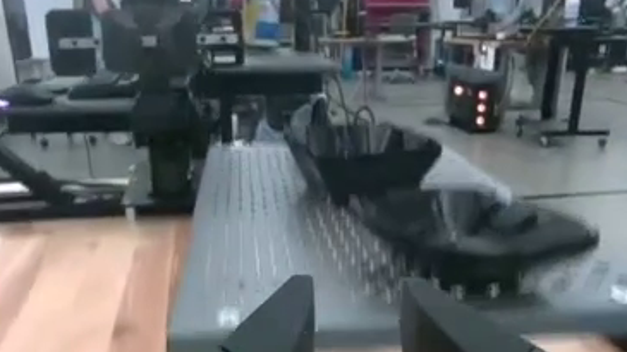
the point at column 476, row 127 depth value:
536.8 cm
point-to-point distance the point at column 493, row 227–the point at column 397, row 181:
9.6 cm
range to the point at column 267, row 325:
8.2 cm
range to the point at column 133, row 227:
69.3 cm
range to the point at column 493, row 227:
25.6 cm
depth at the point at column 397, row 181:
34.5 cm
